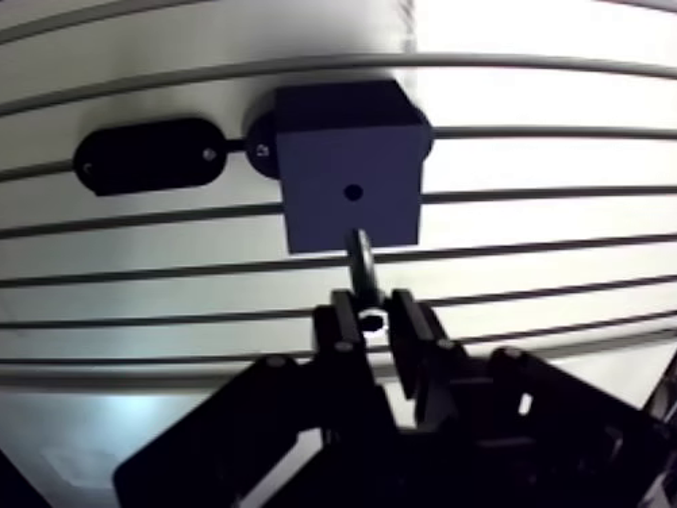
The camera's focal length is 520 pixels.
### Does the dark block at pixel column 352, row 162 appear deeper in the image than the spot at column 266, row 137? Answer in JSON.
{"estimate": false}

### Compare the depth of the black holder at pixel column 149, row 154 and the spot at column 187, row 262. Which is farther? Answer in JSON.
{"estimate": "spot at column 187, row 262"}

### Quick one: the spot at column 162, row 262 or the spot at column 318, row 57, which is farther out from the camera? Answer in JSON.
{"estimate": "spot at column 162, row 262"}

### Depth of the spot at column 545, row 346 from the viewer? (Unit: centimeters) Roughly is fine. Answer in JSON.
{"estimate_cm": 47}

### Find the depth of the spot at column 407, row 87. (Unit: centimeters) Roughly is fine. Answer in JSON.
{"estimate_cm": 31}

